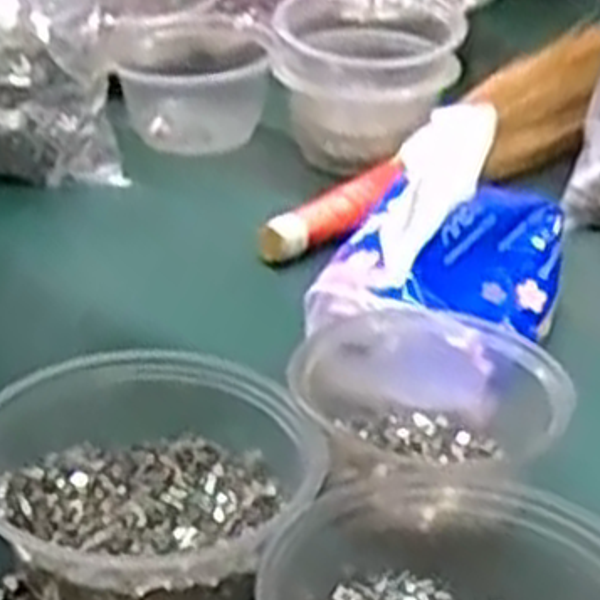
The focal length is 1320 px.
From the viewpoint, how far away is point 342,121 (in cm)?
84.3

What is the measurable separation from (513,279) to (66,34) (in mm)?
312

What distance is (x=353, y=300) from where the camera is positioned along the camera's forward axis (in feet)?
2.039

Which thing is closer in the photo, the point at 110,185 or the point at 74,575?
the point at 74,575

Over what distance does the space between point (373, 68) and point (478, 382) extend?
303 millimetres

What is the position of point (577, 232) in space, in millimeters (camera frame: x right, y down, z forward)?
(161, -38, 788)

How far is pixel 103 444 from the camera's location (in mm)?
547

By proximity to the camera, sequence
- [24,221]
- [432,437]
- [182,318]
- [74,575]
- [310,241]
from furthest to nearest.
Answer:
1. [182,318]
2. [24,221]
3. [310,241]
4. [432,437]
5. [74,575]

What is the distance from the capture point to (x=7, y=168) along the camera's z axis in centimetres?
80.7

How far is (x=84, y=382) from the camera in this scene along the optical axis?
1.724 feet

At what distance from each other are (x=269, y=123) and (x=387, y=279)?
305 mm

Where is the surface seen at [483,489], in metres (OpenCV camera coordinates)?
(0.074, 0.077, 0.535)

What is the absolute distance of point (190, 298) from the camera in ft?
3.018

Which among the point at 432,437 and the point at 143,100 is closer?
the point at 432,437

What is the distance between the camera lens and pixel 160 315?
36.15 inches

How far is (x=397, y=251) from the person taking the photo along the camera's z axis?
605mm

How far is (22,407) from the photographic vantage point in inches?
20.28

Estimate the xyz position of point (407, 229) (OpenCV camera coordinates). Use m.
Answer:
(0.048, -0.031, 0.603)

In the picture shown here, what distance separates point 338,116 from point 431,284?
255mm

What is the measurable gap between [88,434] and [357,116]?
1.208 ft

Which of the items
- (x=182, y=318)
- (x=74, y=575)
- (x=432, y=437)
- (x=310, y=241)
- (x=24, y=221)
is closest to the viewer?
(x=74, y=575)

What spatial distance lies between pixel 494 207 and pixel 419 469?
0.593 feet
